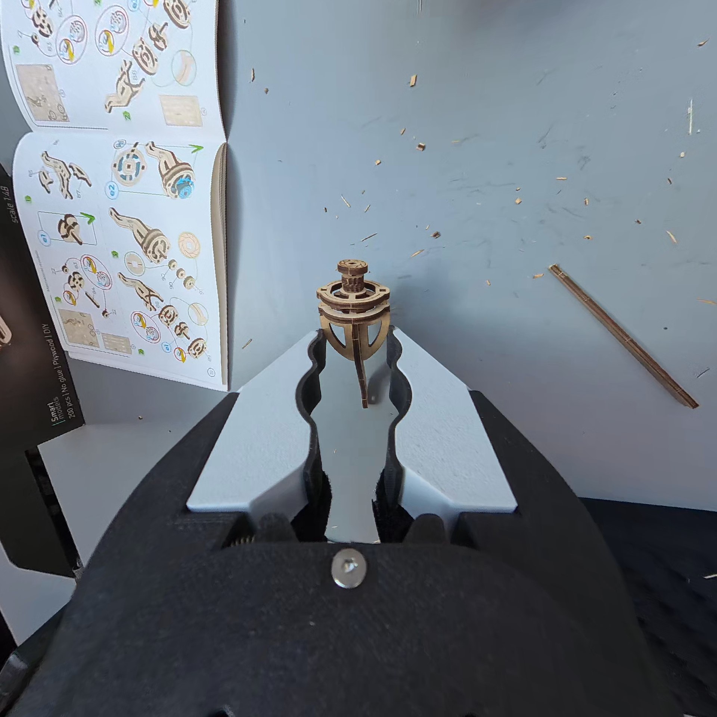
Operator: For the spot at 432,345 and the spot at 49,617, whose distance to the camera is larger?
Robot: spot at 49,617
Operator: Estimate the real-world distance between the spot at 688,587 and the spot at 432,345. Use metres. Digits only.
Robot: 0.179
Operator: please estimate depth for the spot at 98,190
Use metres. Digits only.
Robot: 0.180
Operator: Can you tell if the spot at 688,587 is more than 0.07 metres away from the camera? Reply YES or NO.
Robot: YES.
Operator: Estimate depth: the spot at 56,126. Use metres. Digits only.
Robot: 0.189
Operator: What depth does the camera see the spot at 590,430 at, in metres? Digits only.
Robot: 0.165
